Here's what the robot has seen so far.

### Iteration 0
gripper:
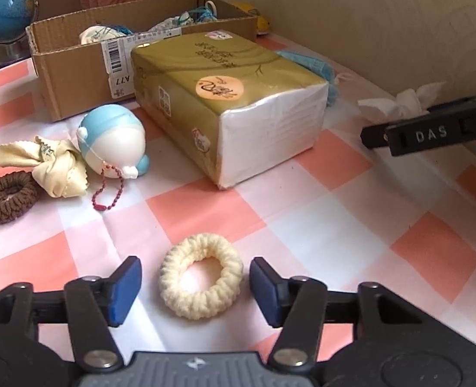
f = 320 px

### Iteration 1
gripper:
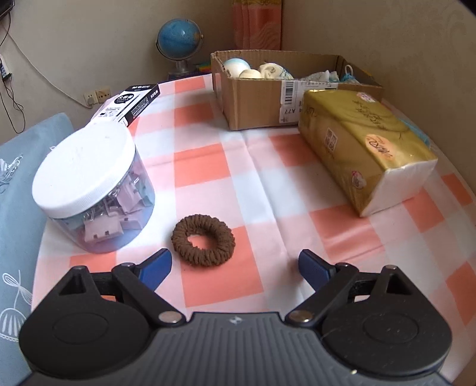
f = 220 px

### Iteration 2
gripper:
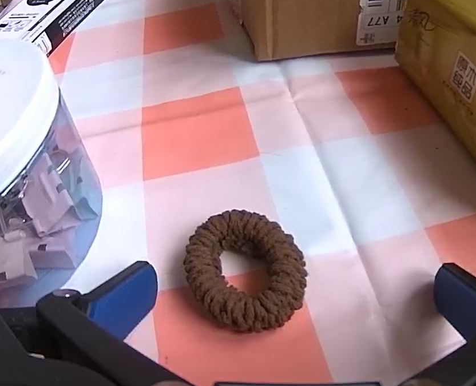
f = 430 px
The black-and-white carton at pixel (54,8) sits 28.8 cm from the camera.
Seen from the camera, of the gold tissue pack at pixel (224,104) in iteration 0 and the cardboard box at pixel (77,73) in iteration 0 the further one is the cardboard box.
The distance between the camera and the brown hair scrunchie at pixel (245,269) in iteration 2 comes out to 16.0 cm.
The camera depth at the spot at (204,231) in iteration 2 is 15.8 cm.
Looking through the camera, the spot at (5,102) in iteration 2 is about 13.0 cm away.
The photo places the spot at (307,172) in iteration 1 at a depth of 21.4 cm.
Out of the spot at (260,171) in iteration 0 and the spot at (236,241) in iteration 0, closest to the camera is the spot at (236,241) in iteration 0.
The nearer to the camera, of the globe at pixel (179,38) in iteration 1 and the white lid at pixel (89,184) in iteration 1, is the white lid.
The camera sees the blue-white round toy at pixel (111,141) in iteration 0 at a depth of 18.7 cm.
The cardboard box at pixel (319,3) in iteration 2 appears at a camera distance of 21.2 cm.
